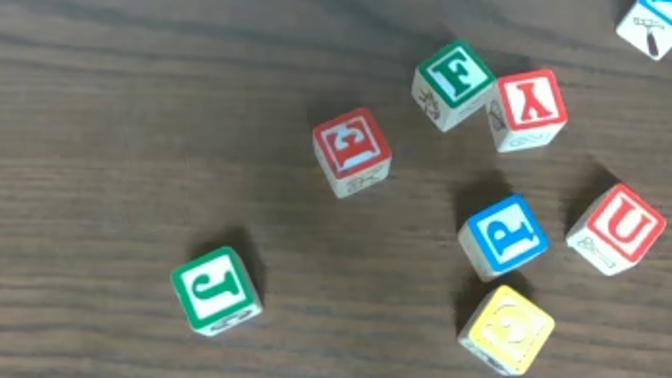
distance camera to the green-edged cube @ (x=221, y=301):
11.1 inches
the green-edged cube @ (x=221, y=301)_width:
1.2 inches
